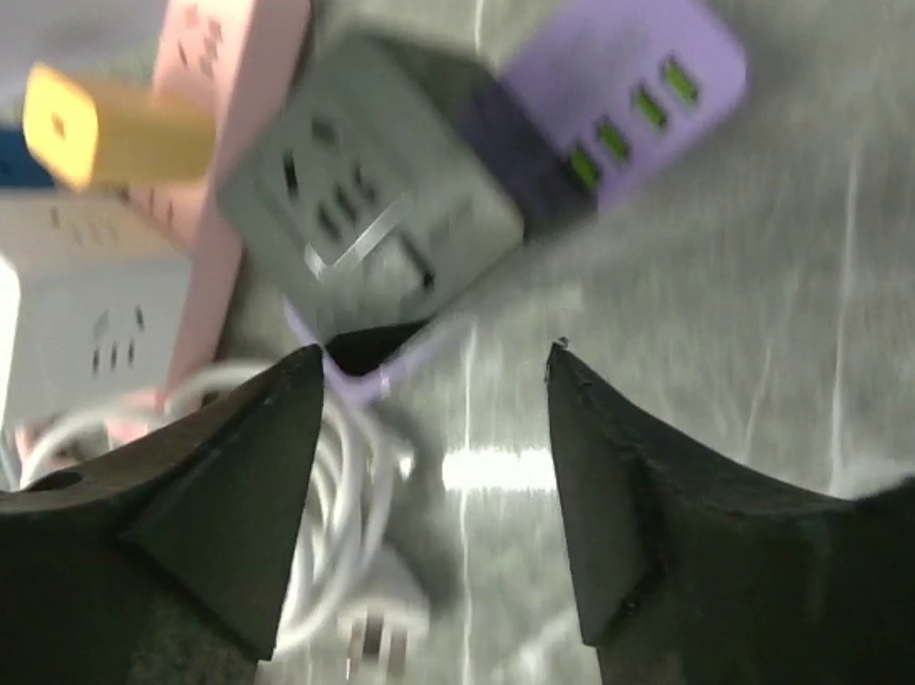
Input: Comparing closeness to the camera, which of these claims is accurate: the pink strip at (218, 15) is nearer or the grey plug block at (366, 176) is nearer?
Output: the grey plug block is nearer
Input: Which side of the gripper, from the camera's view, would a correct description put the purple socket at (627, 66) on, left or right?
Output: right
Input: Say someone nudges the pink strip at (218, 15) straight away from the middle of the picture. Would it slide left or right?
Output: left
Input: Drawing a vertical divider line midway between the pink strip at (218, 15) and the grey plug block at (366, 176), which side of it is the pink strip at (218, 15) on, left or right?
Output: left
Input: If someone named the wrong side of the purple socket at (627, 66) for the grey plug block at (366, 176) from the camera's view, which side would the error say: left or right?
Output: right
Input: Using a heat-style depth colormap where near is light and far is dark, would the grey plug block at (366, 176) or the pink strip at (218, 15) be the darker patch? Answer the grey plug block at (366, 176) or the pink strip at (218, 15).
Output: the pink strip
